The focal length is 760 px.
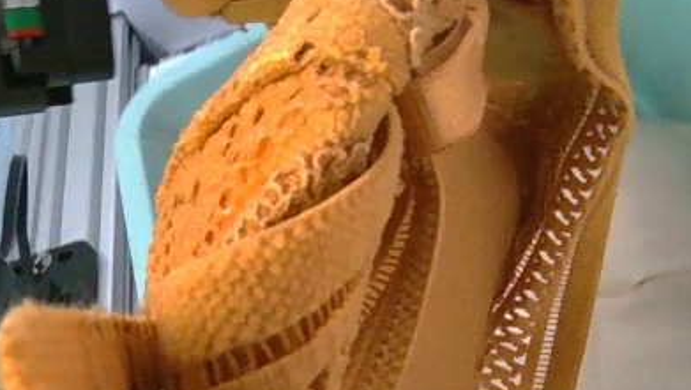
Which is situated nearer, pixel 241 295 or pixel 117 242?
pixel 241 295

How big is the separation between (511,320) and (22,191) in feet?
1.457

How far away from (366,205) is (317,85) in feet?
0.038

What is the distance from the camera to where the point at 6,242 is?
1.537ft

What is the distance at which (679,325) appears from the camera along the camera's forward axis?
236 millimetres

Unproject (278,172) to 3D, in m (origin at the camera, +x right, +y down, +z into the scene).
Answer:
(-0.006, -0.002, 0.066)

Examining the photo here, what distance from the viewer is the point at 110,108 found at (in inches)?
20.53

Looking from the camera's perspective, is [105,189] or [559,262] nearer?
[559,262]

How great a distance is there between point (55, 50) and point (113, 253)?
0.322 m

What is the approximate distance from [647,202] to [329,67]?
218mm

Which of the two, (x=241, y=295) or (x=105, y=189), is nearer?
(x=241, y=295)

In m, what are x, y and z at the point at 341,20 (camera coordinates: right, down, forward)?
(-0.001, -0.016, 0.072)

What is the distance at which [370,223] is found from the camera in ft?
0.225

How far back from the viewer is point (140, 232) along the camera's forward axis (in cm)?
25.1

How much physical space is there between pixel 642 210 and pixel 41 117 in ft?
1.392

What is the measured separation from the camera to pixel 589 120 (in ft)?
0.405

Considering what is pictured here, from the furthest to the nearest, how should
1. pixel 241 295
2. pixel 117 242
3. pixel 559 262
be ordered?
1. pixel 117 242
2. pixel 559 262
3. pixel 241 295

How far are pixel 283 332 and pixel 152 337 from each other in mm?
11

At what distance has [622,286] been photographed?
24.4 cm

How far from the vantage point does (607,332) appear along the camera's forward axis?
23.9 centimetres

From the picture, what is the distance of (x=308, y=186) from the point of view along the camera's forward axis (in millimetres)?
65

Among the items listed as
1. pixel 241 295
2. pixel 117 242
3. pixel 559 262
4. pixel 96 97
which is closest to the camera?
pixel 241 295

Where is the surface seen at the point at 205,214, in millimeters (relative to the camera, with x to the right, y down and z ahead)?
(-12, 2, 66)
